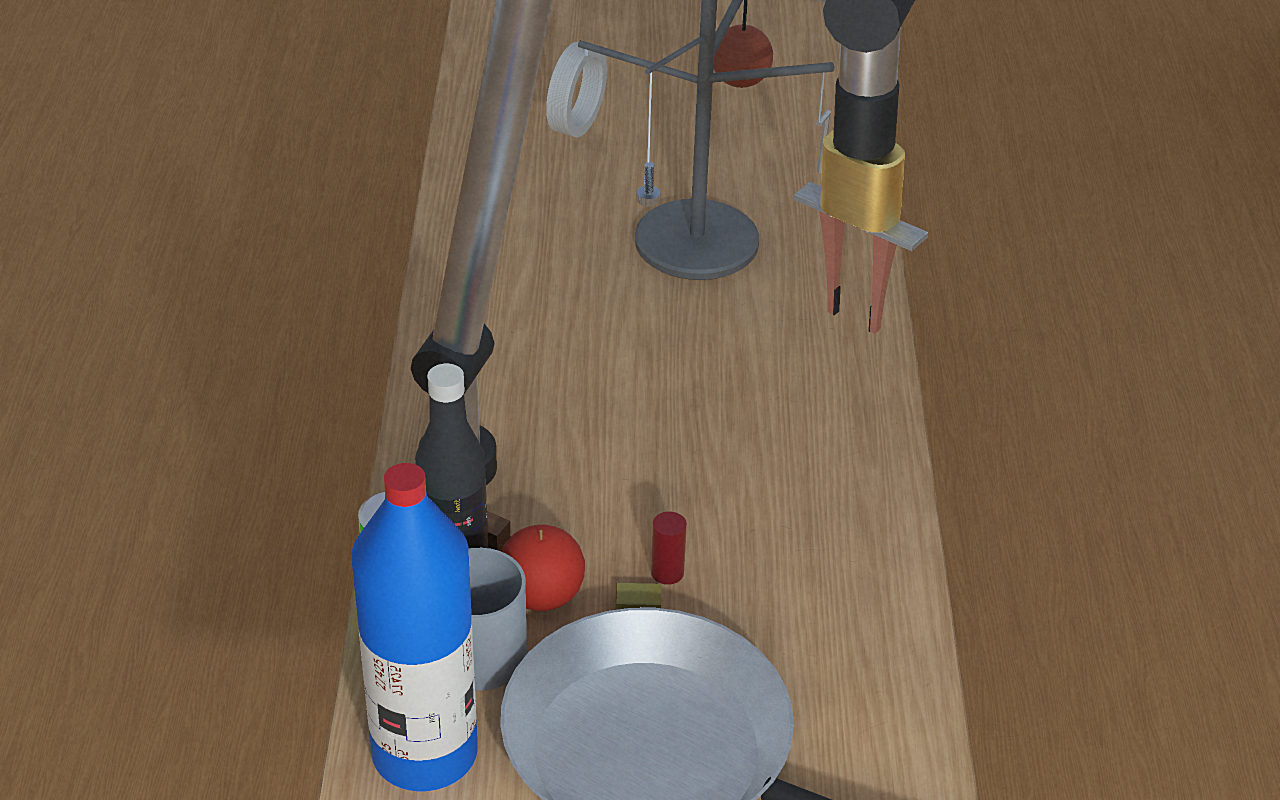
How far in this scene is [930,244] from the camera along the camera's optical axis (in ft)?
10.676

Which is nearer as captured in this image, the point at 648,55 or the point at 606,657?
the point at 606,657

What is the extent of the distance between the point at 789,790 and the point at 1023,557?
120.7cm

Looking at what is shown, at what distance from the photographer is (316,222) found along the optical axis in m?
3.261

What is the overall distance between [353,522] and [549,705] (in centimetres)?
109.0

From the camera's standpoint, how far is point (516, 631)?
170.1cm

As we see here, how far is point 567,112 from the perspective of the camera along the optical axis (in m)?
2.122

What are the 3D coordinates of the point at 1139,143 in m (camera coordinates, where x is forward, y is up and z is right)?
(3.487, 0.443, 0.863)

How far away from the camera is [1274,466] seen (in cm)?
287.6

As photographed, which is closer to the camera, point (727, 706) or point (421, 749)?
point (421, 749)

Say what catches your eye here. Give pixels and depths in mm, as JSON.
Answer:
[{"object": "bottle", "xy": [416, 637], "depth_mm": 1521}, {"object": "bolt", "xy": [648, 191], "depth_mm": 2009}]

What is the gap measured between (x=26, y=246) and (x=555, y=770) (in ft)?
6.119

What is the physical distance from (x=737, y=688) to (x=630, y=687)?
9.1 centimetres

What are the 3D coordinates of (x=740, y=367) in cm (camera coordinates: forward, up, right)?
(205.4, 3.3, 10.2)

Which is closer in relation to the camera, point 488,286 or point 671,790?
point 671,790

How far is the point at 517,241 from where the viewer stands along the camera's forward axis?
7.234 ft

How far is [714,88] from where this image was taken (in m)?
2.446

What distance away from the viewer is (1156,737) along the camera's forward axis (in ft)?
8.197
